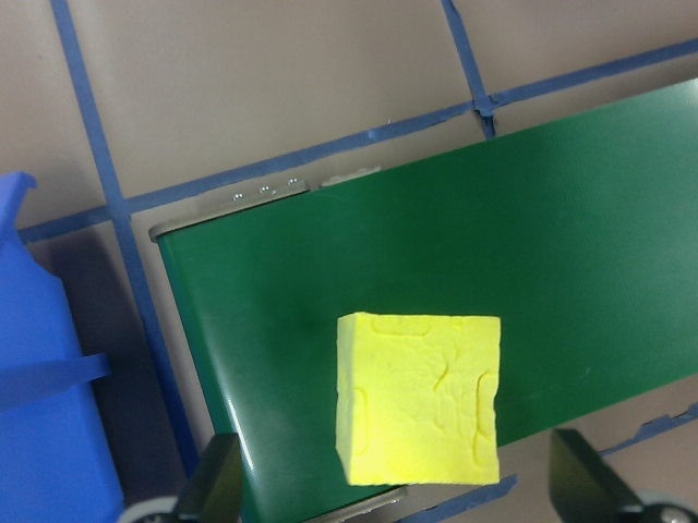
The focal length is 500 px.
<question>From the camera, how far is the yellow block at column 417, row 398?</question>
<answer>Maybe 17.3 centimeters.</answer>
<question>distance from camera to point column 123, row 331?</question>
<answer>It's 30.2 centimeters away.</answer>
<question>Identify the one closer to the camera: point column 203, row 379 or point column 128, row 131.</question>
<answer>point column 203, row 379</answer>
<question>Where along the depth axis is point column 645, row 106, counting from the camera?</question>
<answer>Point column 645, row 106 sits about 26.5 centimeters away.</answer>
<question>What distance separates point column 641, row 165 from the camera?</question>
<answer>Approximately 26.2 centimeters.</answer>
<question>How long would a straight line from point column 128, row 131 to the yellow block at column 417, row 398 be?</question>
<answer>About 24.9 centimeters.</answer>
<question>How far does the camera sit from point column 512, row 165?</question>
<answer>It's about 25.6 centimeters away.</answer>
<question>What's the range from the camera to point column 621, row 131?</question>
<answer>The depth is 26.3 centimeters.</answer>
